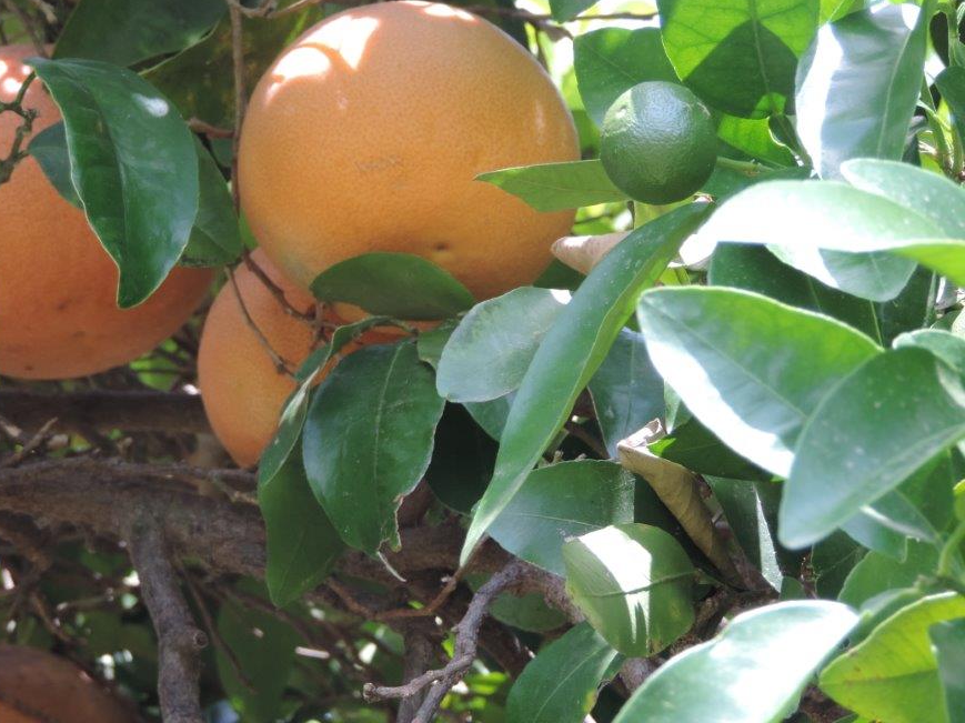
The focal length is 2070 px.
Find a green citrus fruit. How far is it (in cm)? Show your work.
Position in the image: (659, 143)
Opposite edges: (654, 80), (662, 203)
Apparent size = √((662 − 654)² + (203 − 80)²) = 123 px
Real size ≈ 3.8 cm
Depth = focal length × real size / apparent size = 2070 × 3.8 / 123 = 64.0 cm
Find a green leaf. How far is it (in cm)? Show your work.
Position in the image: (579, 351)
Opposite edges: (462, 555), (691, 204)
Apparent size = √((691 − 462)² + (555 − 204)²) = 419 px
Real size ≈ 12.1 cm
Depth = focal length × real size / apparent size = 2070 × 12.1 / 419 = 59.8 cm
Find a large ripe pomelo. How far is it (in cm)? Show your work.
Position in the image: (402, 147)
Opposite edges: (243, 140), (578, 153)
Apparent size = √((578 − 243)² + (153 − 140)²) = 335 px
Real size ≈ 13.0 cm
Depth = focal length × real size / apparent size = 2070 × 13.0 / 335 = 80.3 cm
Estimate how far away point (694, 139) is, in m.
0.641
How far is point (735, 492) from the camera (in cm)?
69.9
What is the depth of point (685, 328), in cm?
53.7
